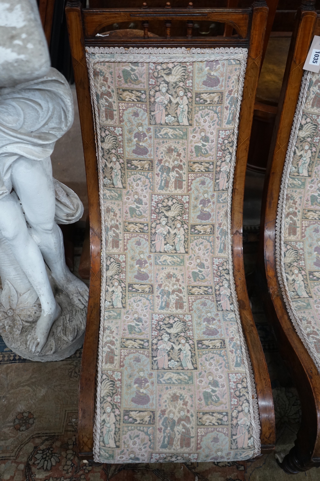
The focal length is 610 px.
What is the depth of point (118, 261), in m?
1.84
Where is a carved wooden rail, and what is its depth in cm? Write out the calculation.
Location: (167, 18)
Opposite edges: (84, 22), (249, 22)
Apparent size = 249 − 84 = 165 px
Real size ≈ 43.0 cm
Distance from the camera = focal length × real size ÷ apparent size = 610 × 43.0 ÷ 165 = 159.0 cm
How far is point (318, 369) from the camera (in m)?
1.65
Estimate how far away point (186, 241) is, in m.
1.86
